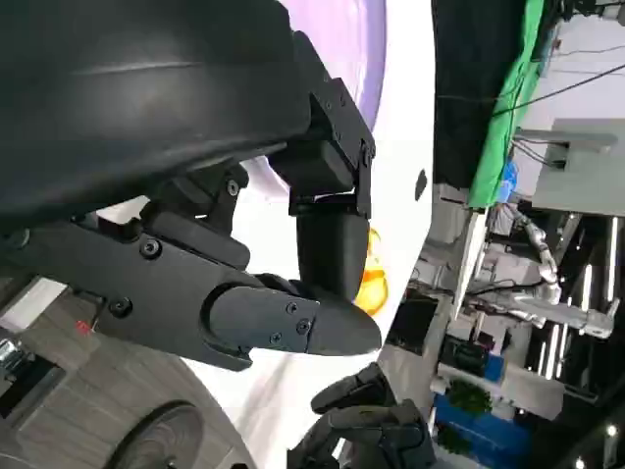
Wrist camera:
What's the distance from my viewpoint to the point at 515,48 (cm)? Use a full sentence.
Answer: The camera's distance to the point at 515,48 comes out to 95.0 cm.
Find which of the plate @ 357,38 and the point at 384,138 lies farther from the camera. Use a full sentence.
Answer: Given the plate @ 357,38 and the point at 384,138, the farther one from the lens is the point at 384,138.
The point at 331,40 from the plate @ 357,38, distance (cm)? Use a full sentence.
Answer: The direct distance between the point at 331,40 and the plate @ 357,38 works out to 2.6 cm.
